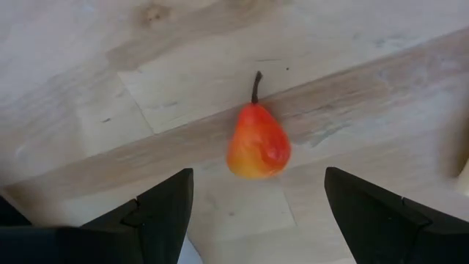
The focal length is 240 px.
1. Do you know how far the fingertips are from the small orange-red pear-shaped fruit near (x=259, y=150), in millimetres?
about 12 millimetres
